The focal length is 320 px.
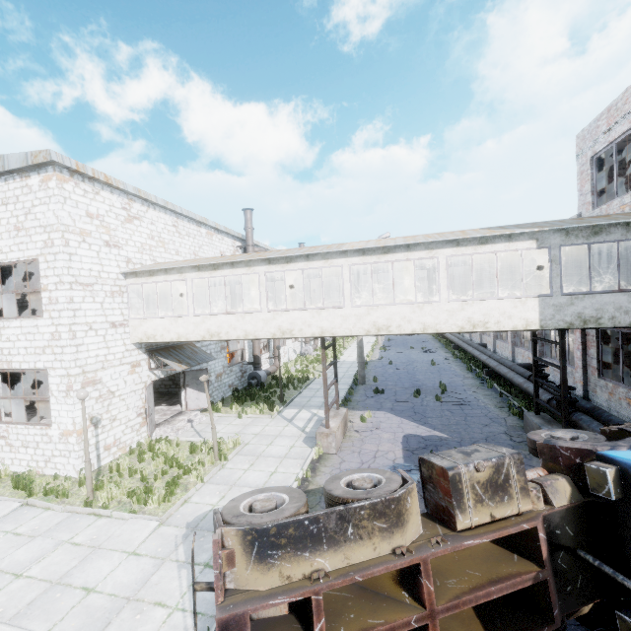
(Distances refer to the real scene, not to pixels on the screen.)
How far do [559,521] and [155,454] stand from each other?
491 inches

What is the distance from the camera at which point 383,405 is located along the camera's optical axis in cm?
1723

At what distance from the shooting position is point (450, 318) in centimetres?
1039

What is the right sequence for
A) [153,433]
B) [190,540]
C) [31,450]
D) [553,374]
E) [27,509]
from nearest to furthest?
1. [190,540]
2. [27,509]
3. [31,450]
4. [153,433]
5. [553,374]

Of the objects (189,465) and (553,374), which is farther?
(553,374)

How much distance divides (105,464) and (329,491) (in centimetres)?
1143

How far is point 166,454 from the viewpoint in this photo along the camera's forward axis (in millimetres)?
11891

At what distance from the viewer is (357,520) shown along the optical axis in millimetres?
4191

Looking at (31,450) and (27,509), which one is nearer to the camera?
(27,509)

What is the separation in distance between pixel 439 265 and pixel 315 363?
68.7 feet

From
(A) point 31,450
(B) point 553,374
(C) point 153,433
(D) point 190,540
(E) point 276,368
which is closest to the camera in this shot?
(D) point 190,540

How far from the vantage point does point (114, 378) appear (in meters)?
12.8

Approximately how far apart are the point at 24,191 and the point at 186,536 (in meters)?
12.8

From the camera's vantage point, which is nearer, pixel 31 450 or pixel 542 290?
pixel 31 450

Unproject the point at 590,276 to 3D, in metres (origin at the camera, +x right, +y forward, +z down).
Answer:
(8.18, 9.40, -1.16)

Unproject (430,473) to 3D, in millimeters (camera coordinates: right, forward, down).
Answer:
(1854, 5094, 2555)

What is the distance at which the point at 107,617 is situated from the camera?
19.4ft

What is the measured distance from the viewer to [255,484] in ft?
33.3

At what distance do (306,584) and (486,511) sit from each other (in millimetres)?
2796

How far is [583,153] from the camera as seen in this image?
44.3ft

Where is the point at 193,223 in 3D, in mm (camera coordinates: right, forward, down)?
(-7086, 18359, -5364)

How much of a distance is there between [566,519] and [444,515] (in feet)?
6.35

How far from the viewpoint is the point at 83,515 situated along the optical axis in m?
9.07
